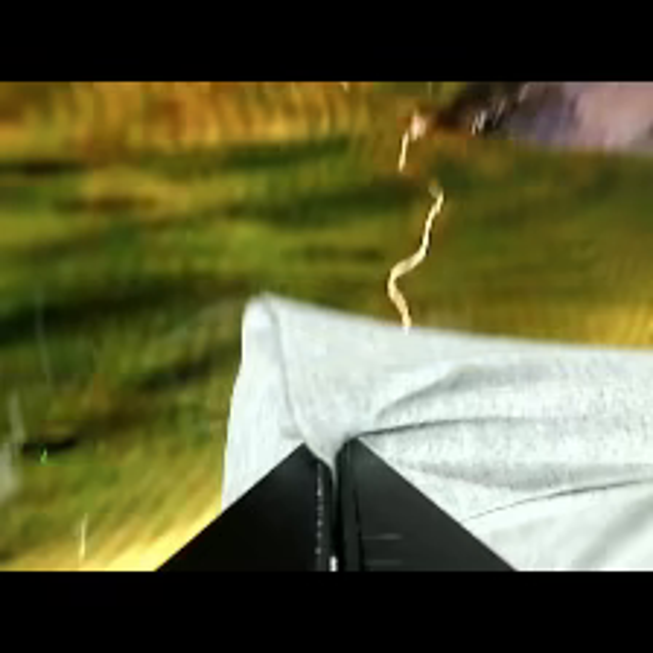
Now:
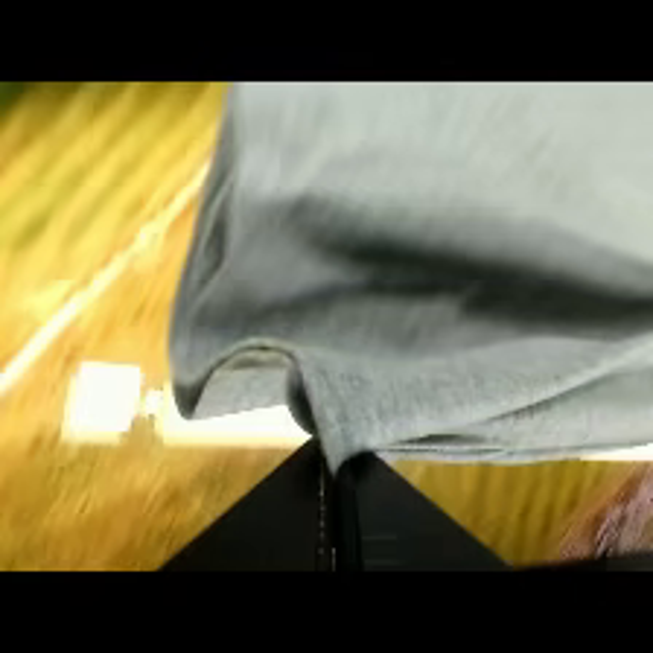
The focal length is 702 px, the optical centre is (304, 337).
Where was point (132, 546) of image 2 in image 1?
out of view
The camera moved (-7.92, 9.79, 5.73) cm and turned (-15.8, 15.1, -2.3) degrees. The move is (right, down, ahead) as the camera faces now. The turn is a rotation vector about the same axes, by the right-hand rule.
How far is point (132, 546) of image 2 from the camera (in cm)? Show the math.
Same point in image 1: out of view, so can't triangulate
Depth by eye ≈ 24.8 cm
